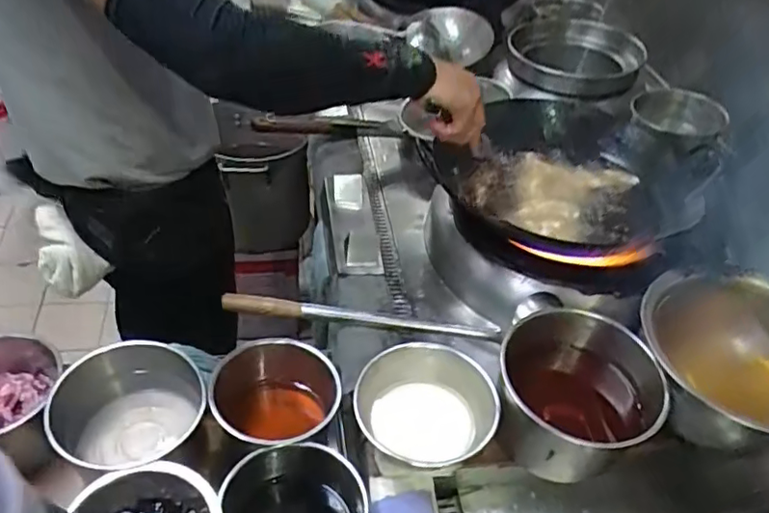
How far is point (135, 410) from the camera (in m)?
0.66
